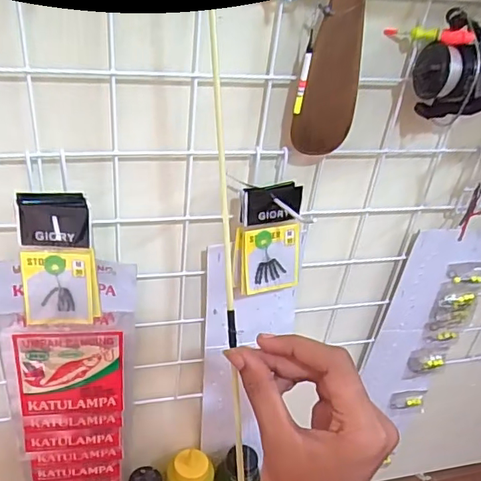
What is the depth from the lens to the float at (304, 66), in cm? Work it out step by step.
Edge pixels: (312, 29), (296, 115)
Real span parallel to the image plane ≈ 6.6 cm
Apparent span = √((312 − 296)² + (115 − 29)²) = 87 px
Focal length ≈ 520 px
Depth = focal length × real span / apparent span = 520 × 6.6 / 87 = 39.4 cm
